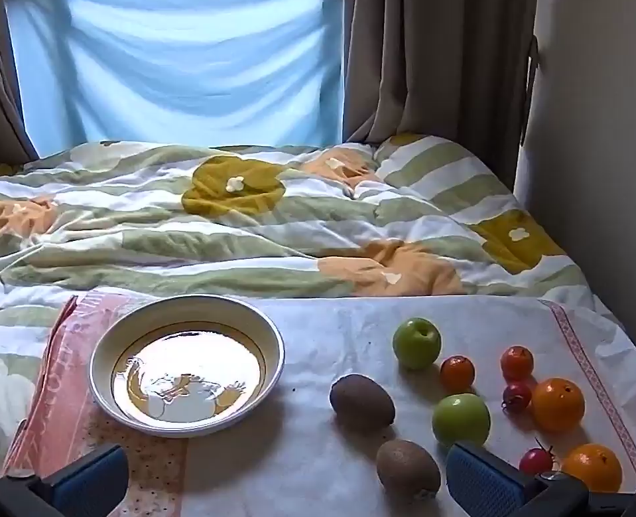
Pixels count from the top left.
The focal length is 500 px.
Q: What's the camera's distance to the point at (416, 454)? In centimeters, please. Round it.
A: 39cm.
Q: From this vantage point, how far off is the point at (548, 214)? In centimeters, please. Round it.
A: 148cm.
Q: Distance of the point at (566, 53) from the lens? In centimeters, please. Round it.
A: 129cm.
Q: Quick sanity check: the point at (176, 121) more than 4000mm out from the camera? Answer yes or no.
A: No.
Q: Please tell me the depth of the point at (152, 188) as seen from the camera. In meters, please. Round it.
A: 1.24m.
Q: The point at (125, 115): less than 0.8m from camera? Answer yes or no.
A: No.
